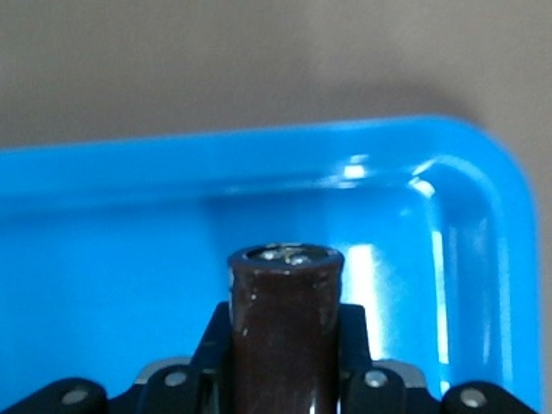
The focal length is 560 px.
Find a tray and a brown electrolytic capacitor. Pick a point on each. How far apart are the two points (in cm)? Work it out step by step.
Tray: pixel (19, 268), depth ≈ 19.7 cm
Brown electrolytic capacitor: pixel (286, 282), depth ≈ 12.9 cm
Offset across the image ≈ 10.0 cm
Depth offset = 19.7 - 12.9 = 6.8 cm
Distance = √(offset across the image² + depth offset²) = √(10.0² + 6.8²) = 12.1 cm
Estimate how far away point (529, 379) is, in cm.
18.1
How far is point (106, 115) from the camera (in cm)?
19.6
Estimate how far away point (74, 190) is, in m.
0.167
